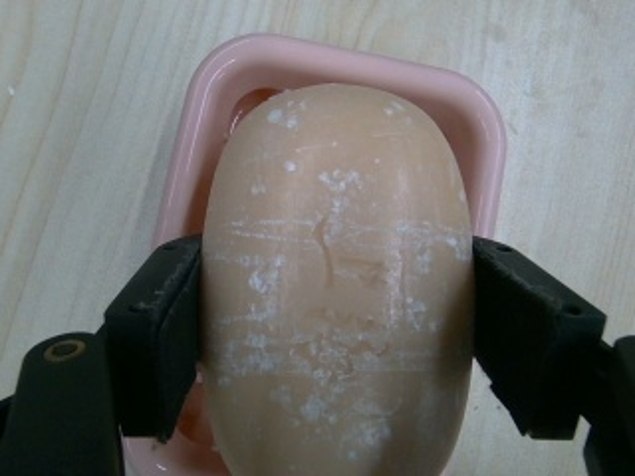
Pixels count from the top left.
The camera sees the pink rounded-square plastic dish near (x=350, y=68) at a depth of 11 centimetres.
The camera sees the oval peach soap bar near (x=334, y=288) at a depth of 7 centimetres.
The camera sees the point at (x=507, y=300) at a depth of 8 centimetres.
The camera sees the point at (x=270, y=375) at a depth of 7 centimetres.
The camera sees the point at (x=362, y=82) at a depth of 12 centimetres.
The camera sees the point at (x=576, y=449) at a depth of 14 centimetres.
